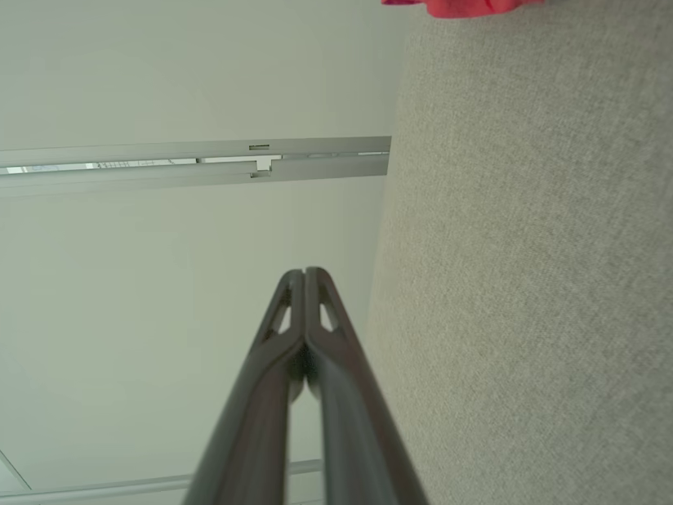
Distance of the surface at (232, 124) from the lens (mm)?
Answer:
591 millimeters.
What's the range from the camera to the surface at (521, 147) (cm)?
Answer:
19.5 centimeters.
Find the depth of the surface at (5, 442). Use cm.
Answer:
89.0 centimeters.
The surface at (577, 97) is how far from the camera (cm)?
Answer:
16.3 centimeters.
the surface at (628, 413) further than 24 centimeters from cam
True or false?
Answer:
False.
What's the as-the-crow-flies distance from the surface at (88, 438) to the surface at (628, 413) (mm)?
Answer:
1136 millimeters.
